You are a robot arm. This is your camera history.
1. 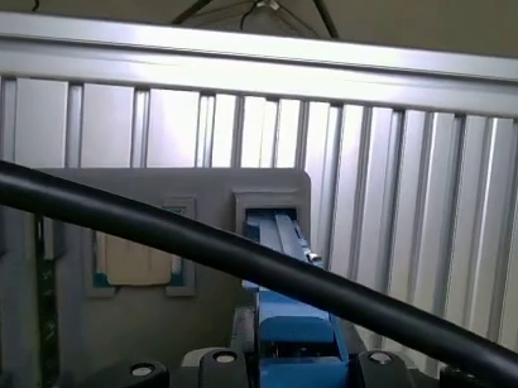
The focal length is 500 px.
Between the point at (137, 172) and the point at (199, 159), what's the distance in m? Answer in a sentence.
The distance of the point at (137, 172) from the point at (199, 159) is about 0.038 m.
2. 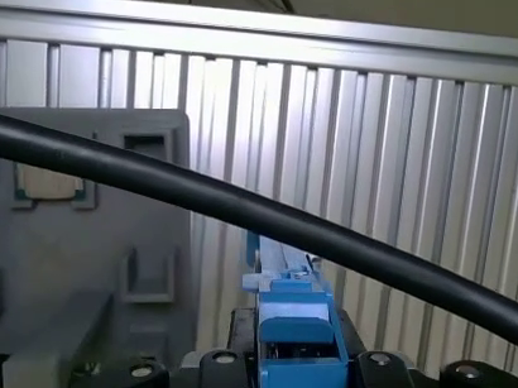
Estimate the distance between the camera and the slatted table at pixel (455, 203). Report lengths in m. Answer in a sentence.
In camera coordinates, the slatted table at pixel (455, 203) has a depth of 0.414 m.
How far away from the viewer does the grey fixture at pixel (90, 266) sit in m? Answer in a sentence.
Looking through the camera, the grey fixture at pixel (90, 266) is about 0.389 m away.
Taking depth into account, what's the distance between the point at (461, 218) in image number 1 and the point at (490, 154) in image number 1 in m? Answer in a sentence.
The point at (461, 218) in image number 1 and the point at (490, 154) in image number 1 are 0.045 m apart.
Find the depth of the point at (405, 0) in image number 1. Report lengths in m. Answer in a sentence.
The camera sees the point at (405, 0) in image number 1 at a depth of 1.184 m.
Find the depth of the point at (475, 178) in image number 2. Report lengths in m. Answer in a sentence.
The z-distance from the camera to the point at (475, 178) in image number 2 is 0.413 m.
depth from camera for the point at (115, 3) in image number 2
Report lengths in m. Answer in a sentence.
The distance from the camera to the point at (115, 3) in image number 2 is 0.371 m.
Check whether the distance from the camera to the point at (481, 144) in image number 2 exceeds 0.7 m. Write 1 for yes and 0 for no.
0
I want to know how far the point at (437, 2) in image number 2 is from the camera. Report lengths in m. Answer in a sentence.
The point at (437, 2) in image number 2 has a depth from the camera of 1.258 m.
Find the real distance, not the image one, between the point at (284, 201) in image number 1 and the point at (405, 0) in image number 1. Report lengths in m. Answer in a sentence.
The estimated distance from the point at (405, 0) in image number 1 to the point at (284, 201) in image number 1 is 1.078 m.
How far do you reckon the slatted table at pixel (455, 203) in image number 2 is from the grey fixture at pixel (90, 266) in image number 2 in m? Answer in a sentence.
In the real scene, the slatted table at pixel (455, 203) in image number 2 and the grey fixture at pixel (90, 266) in image number 2 are separated by 0.301 m, point to point.
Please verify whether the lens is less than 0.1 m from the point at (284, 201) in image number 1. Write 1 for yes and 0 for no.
0
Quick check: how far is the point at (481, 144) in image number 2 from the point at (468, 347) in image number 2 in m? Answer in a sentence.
The Euclidean distance from the point at (481, 144) in image number 2 to the point at (468, 347) in image number 2 measures 0.174 m.
